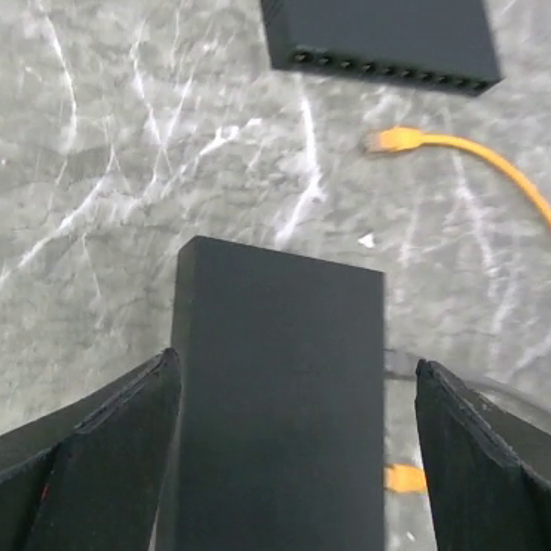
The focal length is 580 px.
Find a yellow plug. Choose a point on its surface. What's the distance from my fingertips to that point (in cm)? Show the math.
Where the fingertips would meet: at (297, 370), depth ≈ 14.9 cm
Yellow plug: at (397, 140), depth ≈ 33.8 cm
Forward = object depth - fingertip depth = 33.8 - 14.9 = 18.9 cm
Right of the fingertips ≈ 5.1 cm
Down from the fingertips ≈ -11.1 cm
Total distance = sqrt(forward^2 + right^2 + down^2) = sqrt(18.9^2 + 5.1^2 + (-11.1)^2) = 22.5 cm
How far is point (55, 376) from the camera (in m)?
0.232
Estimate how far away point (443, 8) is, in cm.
35.9
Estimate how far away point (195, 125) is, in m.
0.286
